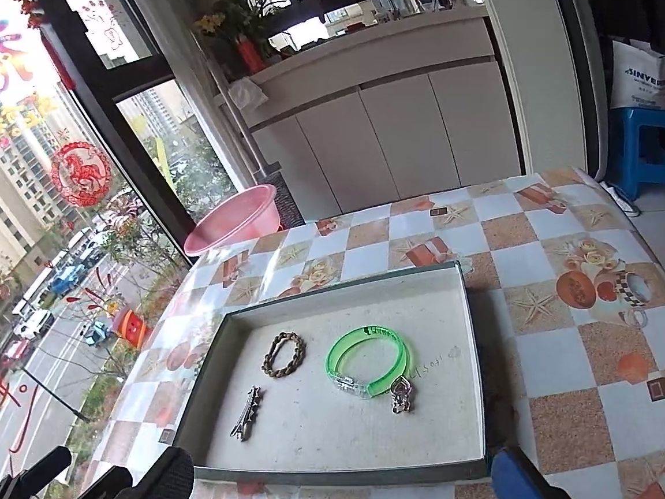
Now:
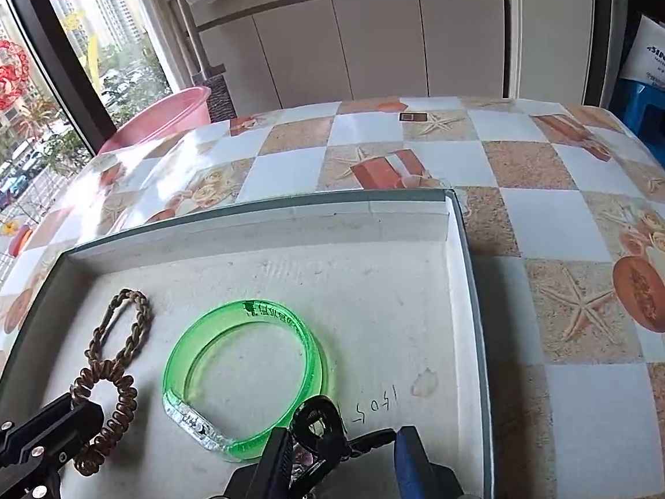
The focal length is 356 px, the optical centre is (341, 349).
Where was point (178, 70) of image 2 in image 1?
[238, 168]
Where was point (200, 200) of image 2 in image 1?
[315, 280]
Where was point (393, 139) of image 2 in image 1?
[428, 231]
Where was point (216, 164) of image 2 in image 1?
[318, 256]
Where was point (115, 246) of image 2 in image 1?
[267, 310]
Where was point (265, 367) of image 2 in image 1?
[378, 357]
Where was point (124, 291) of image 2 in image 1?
[282, 334]
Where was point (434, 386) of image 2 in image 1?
[459, 352]
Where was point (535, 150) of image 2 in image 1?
[513, 220]
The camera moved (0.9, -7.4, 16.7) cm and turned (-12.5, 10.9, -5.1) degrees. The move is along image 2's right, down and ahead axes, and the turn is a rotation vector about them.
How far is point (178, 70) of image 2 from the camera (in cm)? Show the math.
Same point in image 1: (238, 168)
Lens distortion: too large to triangulate
Depth by eye ≈ 95.1 cm
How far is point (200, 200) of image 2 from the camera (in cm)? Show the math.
Same point in image 1: (315, 280)
Lens distortion: too large to triangulate
Depth by eye ≈ 25.7 cm
